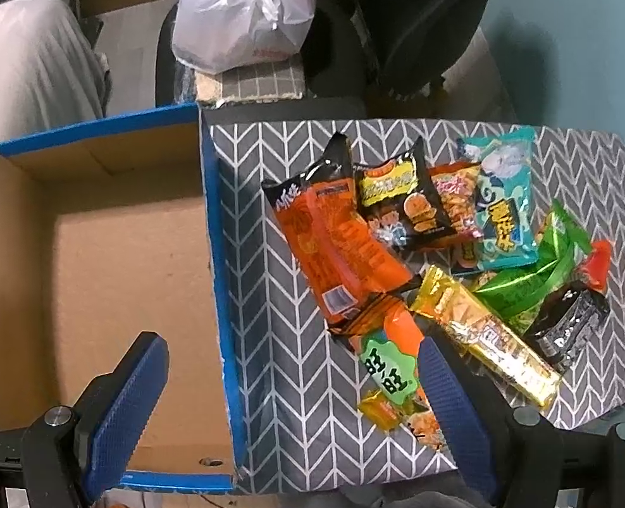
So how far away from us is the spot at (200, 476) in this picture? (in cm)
25.3 centimeters.
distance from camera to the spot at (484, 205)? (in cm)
38.3 centimeters.
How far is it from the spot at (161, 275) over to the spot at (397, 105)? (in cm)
90.8 centimeters.
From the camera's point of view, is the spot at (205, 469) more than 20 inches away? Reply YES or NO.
NO.
